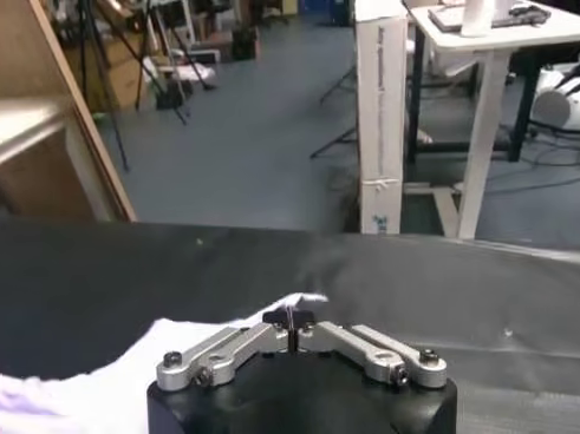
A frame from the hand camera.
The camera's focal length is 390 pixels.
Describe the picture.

A robot gripper with silver fingers is over a black surface next to a crumpled whitish cloth, with tripods, a tall white box and a white table in the room behind.

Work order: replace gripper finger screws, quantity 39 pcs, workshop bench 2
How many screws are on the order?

39 pcs

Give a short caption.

Robot gripper beside a pale cloth

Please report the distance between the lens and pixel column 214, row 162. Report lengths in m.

roughly 2.45 metres

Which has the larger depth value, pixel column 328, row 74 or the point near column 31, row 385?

pixel column 328, row 74

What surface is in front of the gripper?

A flat black surface, with a cluttered room and grey floor beyond it.

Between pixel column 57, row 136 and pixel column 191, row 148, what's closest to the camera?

pixel column 57, row 136

